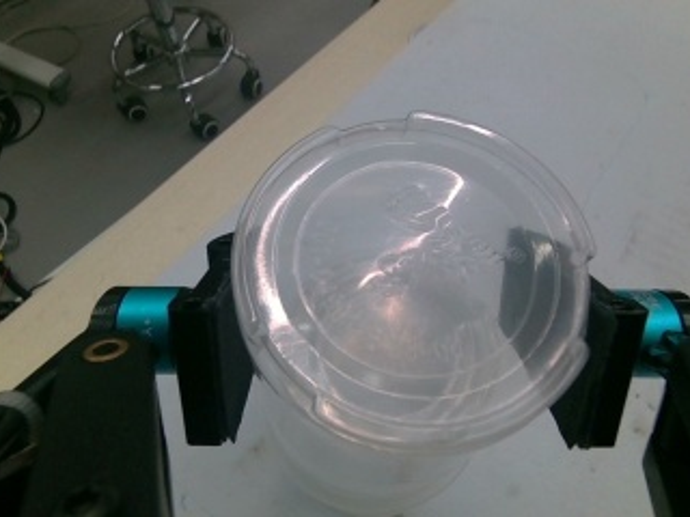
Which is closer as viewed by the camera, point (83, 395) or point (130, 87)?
point (83, 395)

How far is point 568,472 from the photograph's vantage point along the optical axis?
10.23 inches

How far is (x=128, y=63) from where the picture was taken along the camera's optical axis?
1.335 meters

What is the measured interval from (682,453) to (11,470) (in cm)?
9.4

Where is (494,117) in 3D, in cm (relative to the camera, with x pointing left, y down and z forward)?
(-12.4, -11.7, 38.7)

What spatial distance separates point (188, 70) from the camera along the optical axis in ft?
4.219

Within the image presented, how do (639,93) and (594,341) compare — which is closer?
(594,341)

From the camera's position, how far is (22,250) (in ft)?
3.537

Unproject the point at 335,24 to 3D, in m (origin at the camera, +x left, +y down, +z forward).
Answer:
(0.030, -0.728, 1.450)

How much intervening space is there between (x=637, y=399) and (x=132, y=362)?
302 millimetres

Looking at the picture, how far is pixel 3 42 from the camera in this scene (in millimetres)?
1431

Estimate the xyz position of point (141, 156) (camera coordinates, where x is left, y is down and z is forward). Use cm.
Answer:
(52.9, -26.6, 121.0)

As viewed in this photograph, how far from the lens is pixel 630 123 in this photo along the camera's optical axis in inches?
15.06

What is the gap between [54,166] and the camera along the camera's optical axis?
1.195 metres

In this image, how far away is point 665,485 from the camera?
0.235ft

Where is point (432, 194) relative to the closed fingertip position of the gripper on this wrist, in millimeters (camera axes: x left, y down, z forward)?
(-10, -21, -12)

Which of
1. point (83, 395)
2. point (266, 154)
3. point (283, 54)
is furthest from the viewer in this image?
point (283, 54)

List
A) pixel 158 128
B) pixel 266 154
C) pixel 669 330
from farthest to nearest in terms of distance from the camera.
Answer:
pixel 158 128 > pixel 266 154 > pixel 669 330

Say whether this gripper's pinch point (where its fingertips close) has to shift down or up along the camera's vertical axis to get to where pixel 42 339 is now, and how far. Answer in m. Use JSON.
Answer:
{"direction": "down", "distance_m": 0.048}

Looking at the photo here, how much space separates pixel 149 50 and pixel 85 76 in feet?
0.709

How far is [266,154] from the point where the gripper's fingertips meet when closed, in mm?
309

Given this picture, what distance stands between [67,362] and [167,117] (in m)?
1.346

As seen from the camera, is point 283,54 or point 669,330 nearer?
point 669,330

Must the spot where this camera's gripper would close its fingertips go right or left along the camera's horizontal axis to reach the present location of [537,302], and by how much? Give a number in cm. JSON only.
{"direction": "right", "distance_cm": 2.7}

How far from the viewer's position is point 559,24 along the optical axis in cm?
44.3

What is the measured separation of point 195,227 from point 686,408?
343mm

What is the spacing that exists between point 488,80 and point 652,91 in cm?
14.0
